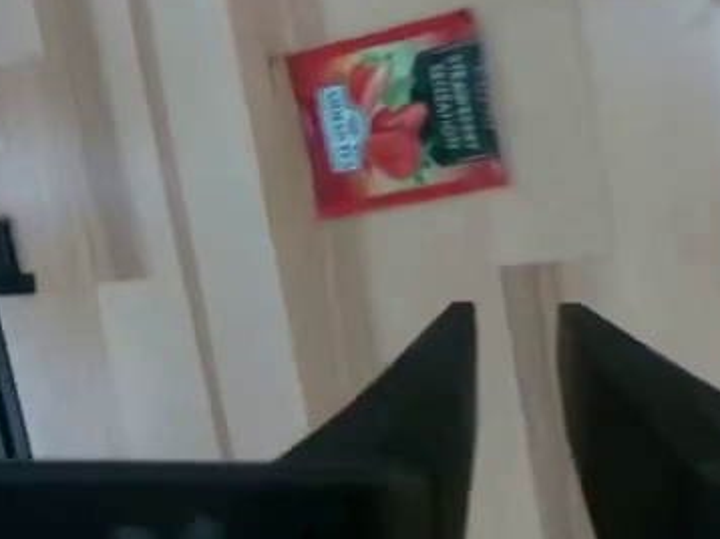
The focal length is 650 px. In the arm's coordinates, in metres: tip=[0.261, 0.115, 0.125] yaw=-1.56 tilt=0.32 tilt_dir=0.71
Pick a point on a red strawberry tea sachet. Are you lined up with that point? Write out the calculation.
Red strawberry tea sachet: at (393, 87)
Going straight down, the gripper lands at: (562, 223)
Error right in the image: about -0.062 m
Error up in the image: about 0.051 m
Image right, in the arm's axes = (cos(yaw), sin(yaw)) = (cos(-1.56), sin(-1.56)) = (0.011, -1.000)
Image up, in the arm's axes = (-sin(yaw), cos(yaw)) = (1.000, 0.011)
Move = error right * image right + error up * image up = -0.062 * (0.011, -1.000) + 0.051 * (1.000, 0.011) = (0.050, 0.063) m
Goal = tip + move = (0.261, 0.115) + (0.050, 0.063) = (0.311, 0.178) m
Length of the move = sqrt(0.050^2 + 0.063^2) = 0.080 m
Lined up (within 0.02 m)? 0.080 >= 0.02, so no
